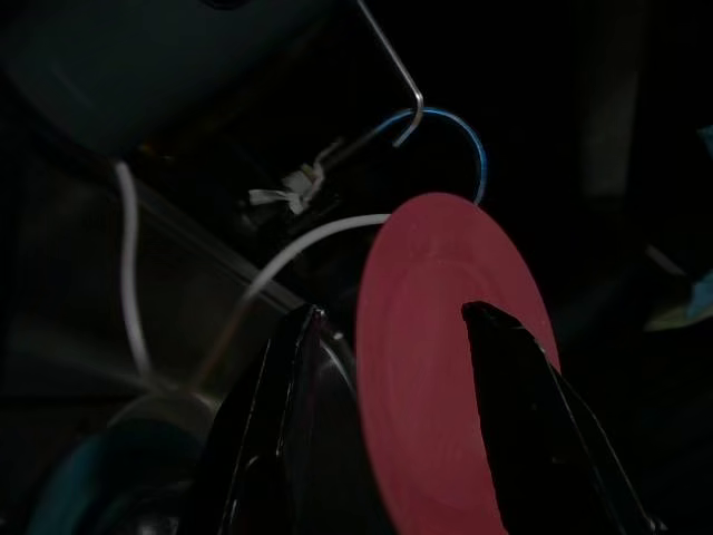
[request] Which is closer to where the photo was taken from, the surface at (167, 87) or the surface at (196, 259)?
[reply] The surface at (167, 87).
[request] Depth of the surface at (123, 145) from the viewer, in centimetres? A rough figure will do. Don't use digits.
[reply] Thirty-four centimetres.
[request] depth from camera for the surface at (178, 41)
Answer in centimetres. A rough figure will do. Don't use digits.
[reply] Thirty centimetres.
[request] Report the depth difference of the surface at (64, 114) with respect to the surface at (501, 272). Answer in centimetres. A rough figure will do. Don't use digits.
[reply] Five centimetres.
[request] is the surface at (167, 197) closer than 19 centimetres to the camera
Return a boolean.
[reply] False
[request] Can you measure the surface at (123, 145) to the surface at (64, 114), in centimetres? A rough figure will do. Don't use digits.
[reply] Four centimetres.
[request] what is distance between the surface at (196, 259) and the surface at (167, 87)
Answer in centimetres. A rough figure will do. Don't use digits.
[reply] Twenty centimetres.
